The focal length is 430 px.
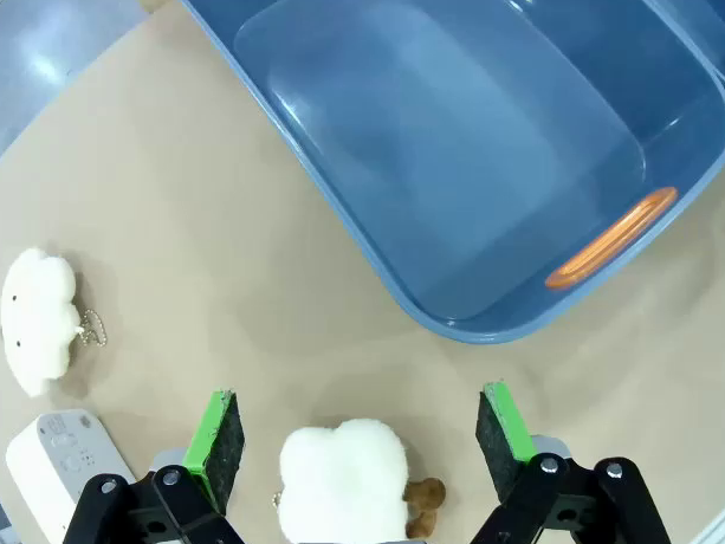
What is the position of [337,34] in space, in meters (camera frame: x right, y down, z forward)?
(-0.017, -0.162, 0.262)

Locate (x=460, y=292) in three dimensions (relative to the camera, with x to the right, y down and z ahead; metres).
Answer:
(0.054, 0.011, 0.233)

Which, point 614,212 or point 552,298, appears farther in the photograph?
point 614,212

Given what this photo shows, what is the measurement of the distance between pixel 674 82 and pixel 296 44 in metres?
0.239

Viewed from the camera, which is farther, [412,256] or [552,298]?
[412,256]

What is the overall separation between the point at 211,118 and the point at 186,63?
0.205ft

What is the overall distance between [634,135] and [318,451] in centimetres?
27.2

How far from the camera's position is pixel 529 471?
0.092m

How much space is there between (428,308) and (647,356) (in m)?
0.145

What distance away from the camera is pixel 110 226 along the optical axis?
271mm

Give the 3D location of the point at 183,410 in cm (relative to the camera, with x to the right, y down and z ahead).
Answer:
(-11.4, 8.8, 24.7)

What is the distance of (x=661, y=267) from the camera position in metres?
0.229

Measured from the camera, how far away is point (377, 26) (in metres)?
0.261

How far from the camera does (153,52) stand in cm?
29.0

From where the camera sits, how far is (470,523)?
22.0 centimetres

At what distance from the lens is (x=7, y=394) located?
265 mm

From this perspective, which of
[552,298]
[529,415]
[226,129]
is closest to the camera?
[552,298]

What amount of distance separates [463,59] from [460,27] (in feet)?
0.092

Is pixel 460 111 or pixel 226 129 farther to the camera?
pixel 226 129

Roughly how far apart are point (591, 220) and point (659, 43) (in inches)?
4.52

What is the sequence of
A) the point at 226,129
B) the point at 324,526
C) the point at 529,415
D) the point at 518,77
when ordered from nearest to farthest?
the point at 324,526 < the point at 529,415 < the point at 518,77 < the point at 226,129

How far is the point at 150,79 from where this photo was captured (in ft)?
0.936

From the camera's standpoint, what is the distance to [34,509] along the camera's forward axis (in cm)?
17.7
